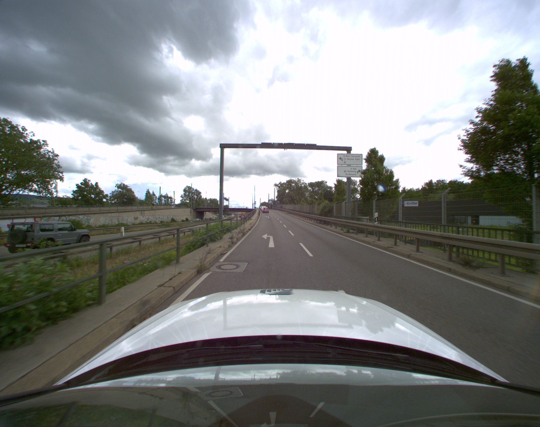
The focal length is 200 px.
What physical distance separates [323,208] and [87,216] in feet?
143

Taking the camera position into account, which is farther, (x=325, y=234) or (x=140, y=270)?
(x=325, y=234)

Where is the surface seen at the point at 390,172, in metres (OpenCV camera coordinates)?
(7.25, -2.42, 12.56)

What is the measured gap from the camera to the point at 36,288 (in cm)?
230

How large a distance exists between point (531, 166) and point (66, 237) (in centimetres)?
2023

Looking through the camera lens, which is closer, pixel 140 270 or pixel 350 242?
pixel 140 270

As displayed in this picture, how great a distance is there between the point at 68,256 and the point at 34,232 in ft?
22.4

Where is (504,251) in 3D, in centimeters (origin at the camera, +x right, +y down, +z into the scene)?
(511, 85, 447)

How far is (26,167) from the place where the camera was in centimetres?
3527

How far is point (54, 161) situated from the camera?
4318 centimetres

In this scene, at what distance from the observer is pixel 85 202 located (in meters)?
51.3

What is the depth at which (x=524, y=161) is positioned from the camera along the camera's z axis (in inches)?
189

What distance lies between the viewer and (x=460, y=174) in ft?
21.5

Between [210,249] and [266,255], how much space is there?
2.17m

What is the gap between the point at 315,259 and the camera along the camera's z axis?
258 inches

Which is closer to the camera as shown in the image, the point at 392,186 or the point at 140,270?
the point at 140,270

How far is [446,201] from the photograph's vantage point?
727 cm

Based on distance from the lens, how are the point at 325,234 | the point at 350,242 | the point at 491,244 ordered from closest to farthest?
1. the point at 491,244
2. the point at 350,242
3. the point at 325,234

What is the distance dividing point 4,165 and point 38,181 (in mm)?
7015

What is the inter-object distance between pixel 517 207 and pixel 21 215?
178 ft

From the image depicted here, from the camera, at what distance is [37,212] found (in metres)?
35.3

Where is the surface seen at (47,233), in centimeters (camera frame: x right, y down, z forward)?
(-1236, 113, 1104)

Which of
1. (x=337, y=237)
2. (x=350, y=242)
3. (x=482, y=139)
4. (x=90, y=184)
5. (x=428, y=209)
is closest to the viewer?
(x=482, y=139)
